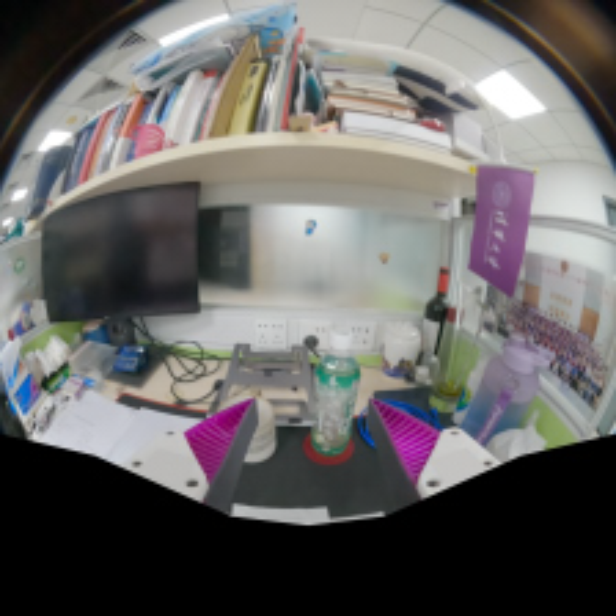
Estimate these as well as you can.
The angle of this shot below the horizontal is 18 deg.
